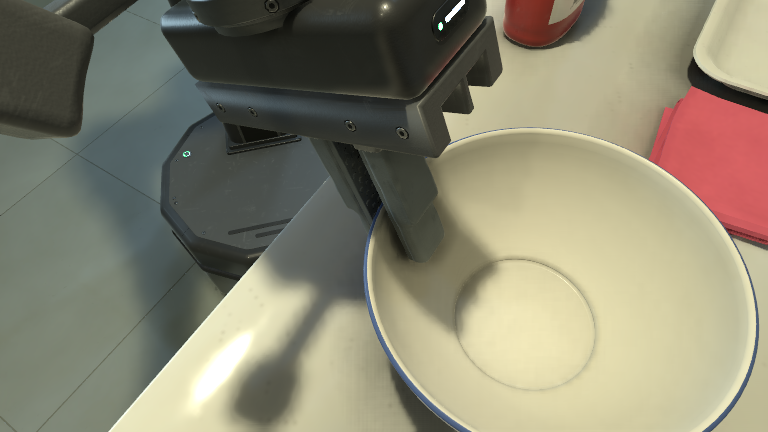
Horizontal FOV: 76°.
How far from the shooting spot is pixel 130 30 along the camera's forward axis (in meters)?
1.93

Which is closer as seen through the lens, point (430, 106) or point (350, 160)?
point (430, 106)

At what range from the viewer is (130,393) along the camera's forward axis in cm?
113.9

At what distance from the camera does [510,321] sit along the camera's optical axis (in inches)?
9.74

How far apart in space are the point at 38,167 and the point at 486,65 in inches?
70.16

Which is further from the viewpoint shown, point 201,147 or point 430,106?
point 201,147

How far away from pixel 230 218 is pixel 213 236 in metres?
0.05

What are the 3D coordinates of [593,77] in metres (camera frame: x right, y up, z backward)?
(0.150, 0.099, -0.355)

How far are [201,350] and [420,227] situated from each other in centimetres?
13.2

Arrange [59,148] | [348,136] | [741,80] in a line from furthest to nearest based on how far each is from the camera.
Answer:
1. [59,148]
2. [741,80]
3. [348,136]

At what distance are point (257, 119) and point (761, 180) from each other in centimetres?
28.9

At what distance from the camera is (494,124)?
33.4 cm

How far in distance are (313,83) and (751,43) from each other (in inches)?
14.60

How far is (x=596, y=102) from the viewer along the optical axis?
341 millimetres

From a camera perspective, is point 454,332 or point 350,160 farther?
point 454,332

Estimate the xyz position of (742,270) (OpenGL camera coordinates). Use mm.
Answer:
(139, -21, -191)

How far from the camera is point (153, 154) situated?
1554 mm

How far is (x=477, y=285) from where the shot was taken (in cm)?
25.9

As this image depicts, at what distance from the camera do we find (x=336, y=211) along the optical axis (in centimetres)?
30.0

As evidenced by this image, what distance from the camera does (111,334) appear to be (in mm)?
1222

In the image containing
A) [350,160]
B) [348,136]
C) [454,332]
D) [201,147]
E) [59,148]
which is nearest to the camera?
[348,136]

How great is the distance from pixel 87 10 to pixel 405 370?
141mm

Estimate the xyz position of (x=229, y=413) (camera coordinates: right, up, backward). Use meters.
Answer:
(-0.074, -0.094, -0.236)
